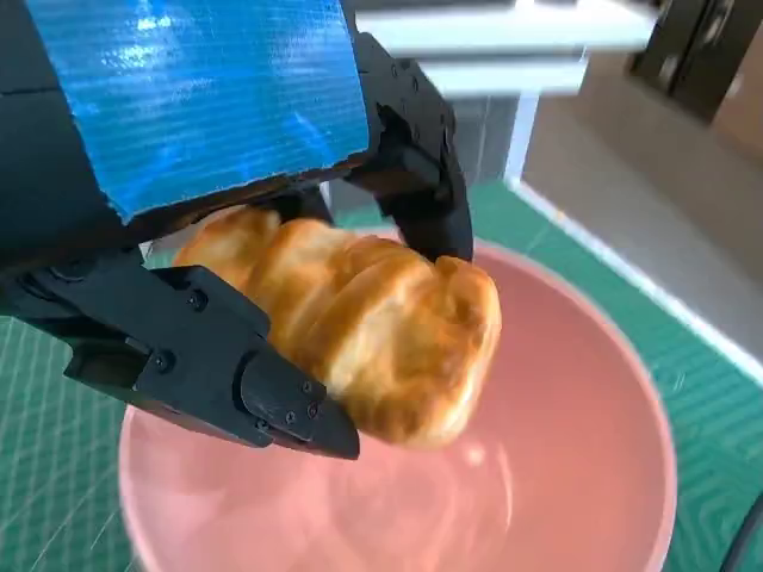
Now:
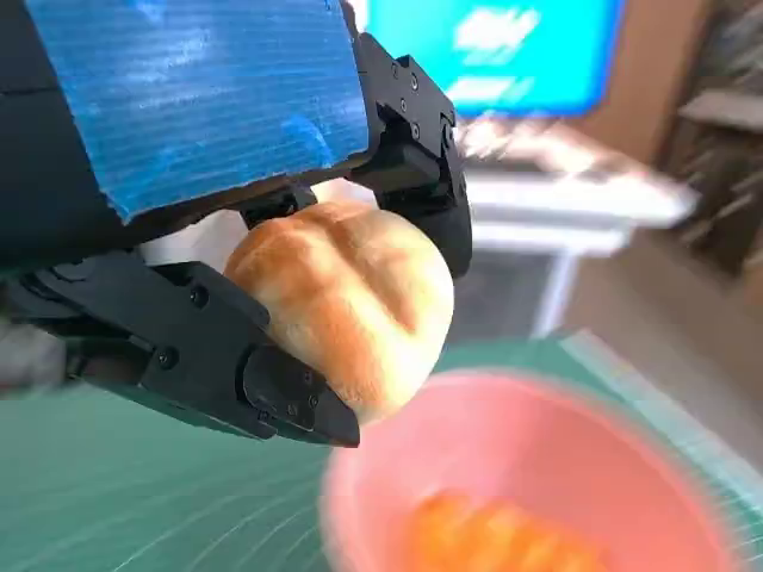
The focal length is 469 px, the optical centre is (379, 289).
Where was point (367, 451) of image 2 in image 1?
hidden
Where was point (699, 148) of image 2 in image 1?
out of view
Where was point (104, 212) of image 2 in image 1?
on the gripper
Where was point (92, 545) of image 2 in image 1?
out of view
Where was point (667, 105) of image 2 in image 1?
out of view
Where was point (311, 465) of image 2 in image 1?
hidden
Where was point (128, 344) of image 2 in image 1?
on the gripper
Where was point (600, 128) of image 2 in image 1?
out of view
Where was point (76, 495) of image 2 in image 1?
out of view
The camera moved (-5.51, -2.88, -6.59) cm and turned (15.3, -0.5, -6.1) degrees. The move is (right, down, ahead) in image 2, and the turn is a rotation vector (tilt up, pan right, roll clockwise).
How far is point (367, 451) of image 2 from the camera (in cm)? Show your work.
Same point in image 1: hidden, so can't triangulate
Depth by eye ≈ 29.3 cm
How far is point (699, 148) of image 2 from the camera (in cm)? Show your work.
Same point in image 1: out of view, so can't triangulate
Depth by eye ≈ 266.5 cm
